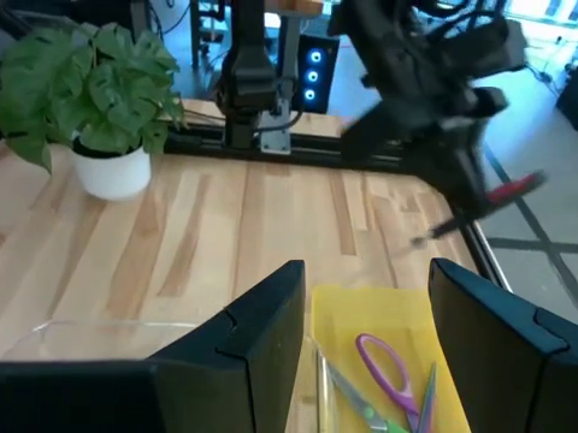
Query: In 3D, how far are the fingertips from the purple-handled scissors?
Result: Roughly 14.1 inches
